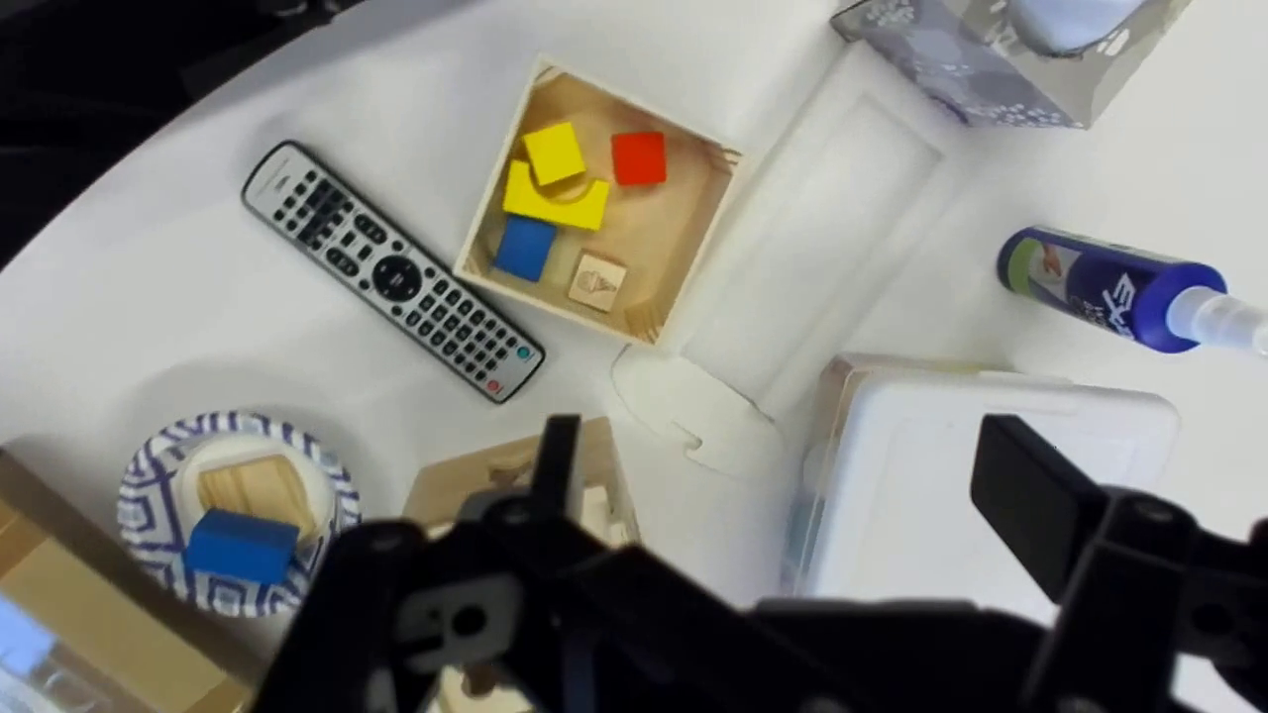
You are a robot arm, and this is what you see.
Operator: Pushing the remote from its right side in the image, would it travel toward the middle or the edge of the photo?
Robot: the edge
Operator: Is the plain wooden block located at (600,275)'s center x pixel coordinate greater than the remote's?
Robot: yes
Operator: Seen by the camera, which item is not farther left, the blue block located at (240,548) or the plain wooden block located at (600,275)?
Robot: the plain wooden block
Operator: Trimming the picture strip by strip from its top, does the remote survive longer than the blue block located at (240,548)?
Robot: no
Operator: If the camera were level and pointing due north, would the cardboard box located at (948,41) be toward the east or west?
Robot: east
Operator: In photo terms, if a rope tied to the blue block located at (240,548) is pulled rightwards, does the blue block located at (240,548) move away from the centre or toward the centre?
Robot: toward the centre
